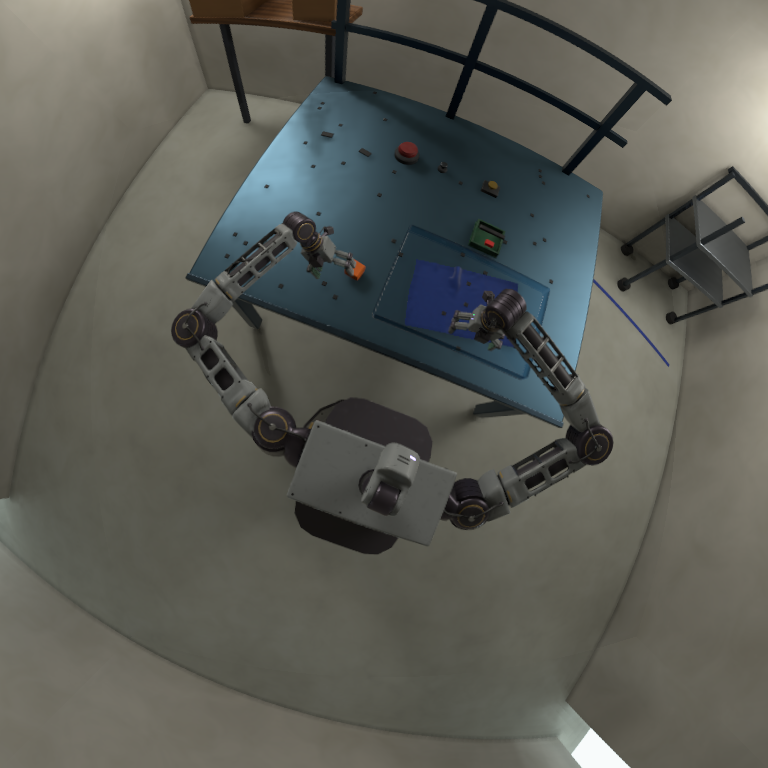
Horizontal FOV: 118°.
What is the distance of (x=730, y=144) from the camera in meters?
1.17

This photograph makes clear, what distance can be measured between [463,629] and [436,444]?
4.156 feet

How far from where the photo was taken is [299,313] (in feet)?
4.28

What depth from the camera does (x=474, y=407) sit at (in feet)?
7.24

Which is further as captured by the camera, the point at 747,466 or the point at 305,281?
the point at 747,466

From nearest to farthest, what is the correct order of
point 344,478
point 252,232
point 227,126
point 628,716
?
point 344,478 → point 252,232 → point 628,716 → point 227,126

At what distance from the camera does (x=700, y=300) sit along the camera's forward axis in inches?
94.28

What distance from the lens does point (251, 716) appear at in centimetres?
160.4

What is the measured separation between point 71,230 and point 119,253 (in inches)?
16.44

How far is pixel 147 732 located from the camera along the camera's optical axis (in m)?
1.07

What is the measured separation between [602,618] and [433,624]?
1.41m

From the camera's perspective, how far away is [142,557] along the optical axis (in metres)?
1.85

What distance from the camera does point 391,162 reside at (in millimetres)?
1427

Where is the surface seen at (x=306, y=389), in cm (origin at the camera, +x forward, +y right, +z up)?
(210.6, -44.3, -3.1)

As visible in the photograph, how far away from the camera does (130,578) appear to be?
5.966 feet

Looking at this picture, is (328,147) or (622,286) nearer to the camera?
(328,147)

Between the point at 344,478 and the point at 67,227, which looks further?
the point at 67,227

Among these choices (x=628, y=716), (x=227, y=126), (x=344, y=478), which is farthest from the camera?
(x=227, y=126)

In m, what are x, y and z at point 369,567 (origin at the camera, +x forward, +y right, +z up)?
(2.022, -0.086, -1.083)

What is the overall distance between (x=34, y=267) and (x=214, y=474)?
182.3 cm

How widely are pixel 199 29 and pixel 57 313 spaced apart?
2.35 meters

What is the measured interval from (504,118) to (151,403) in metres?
2.90

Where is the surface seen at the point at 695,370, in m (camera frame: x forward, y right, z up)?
(2.303, 2.541, 0.110)
